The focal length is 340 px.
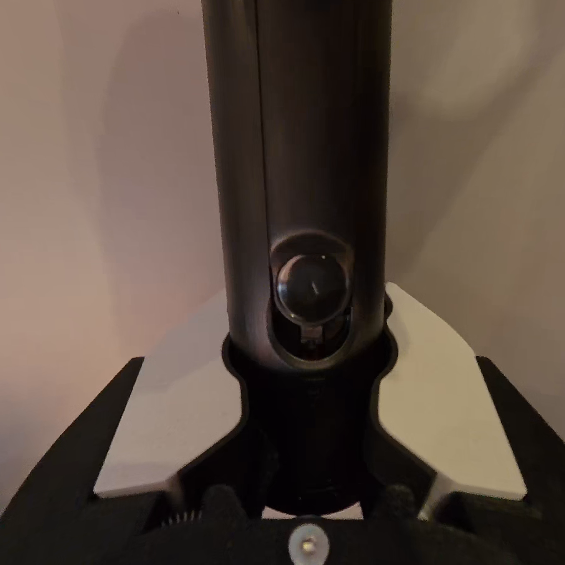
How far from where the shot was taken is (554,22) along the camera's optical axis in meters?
0.13

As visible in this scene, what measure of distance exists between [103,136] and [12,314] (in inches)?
3.34

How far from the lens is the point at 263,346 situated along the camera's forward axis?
0.282ft

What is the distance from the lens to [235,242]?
86 mm

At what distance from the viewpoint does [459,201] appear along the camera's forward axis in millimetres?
144

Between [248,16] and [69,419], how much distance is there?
180 mm

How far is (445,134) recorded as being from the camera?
0.452ft

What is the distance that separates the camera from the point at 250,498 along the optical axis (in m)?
0.09

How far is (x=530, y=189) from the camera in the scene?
0.470 ft

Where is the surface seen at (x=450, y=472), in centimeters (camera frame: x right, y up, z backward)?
(3.1, -3.6, -5.7)

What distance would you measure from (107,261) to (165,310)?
3.0 centimetres

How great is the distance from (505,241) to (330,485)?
131 millimetres

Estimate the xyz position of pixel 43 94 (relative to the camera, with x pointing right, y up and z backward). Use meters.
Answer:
(-0.082, 0.064, -0.133)

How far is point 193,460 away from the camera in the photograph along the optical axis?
2.48 inches

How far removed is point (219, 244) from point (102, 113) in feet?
0.20

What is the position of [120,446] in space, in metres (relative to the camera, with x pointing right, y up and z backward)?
(-0.032, -0.033, -0.067)

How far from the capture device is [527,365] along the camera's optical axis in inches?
6.53
